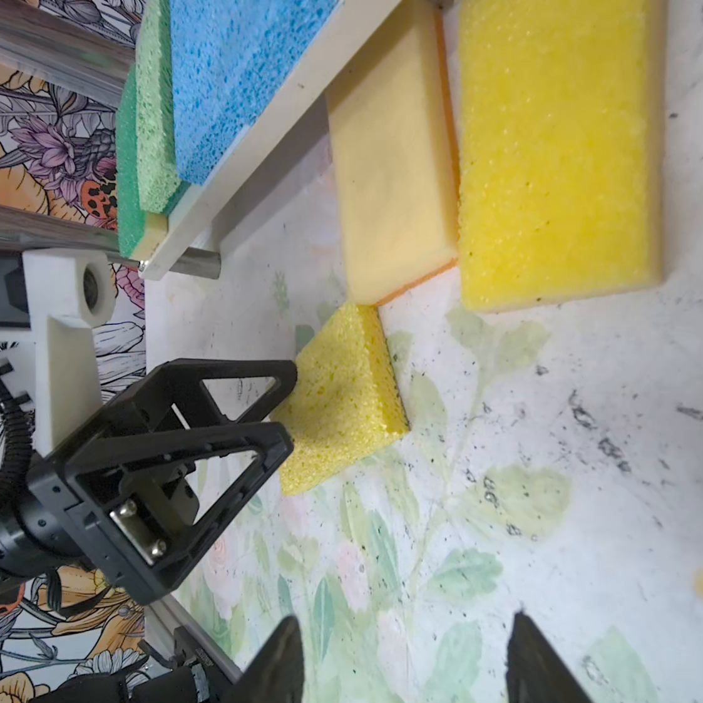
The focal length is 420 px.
Ignoring the half of the frame that the rough yellow sponge @ (563,64) is in, which half remains to look at, right or left?
Answer: Left.
Which way should the gripper drift, left or right, to steer clear of the rough yellow sponge @ (563,64)?
Answer: Left.
If the camera turned toward the blue sponge @ (238,42) and badly overshot, from which edge of the view would the blue sponge @ (238,42) leave, right or left?
Answer: Right.
